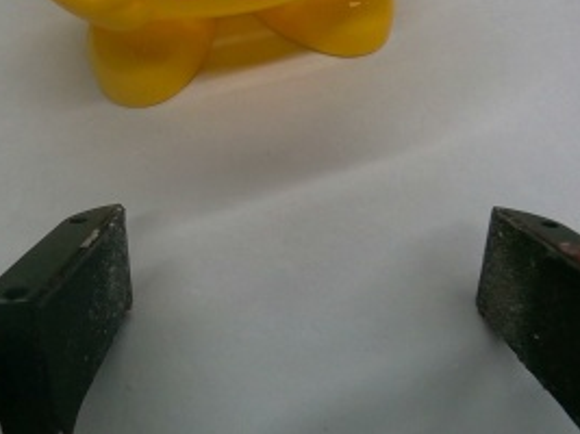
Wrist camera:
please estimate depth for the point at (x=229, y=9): 103 millimeters
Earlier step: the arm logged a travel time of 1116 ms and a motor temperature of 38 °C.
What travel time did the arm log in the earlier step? 1116 ms
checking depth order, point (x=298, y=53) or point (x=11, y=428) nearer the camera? point (x=11, y=428)
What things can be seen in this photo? A yellow object with rounded feet, two dark gripper fingers, a whitish surface
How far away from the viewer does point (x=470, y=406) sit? 100 millimeters
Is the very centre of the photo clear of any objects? Yes, the centre of the photo is clear.
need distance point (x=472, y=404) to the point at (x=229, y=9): 99 millimeters
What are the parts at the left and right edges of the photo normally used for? Gripping and holding objects
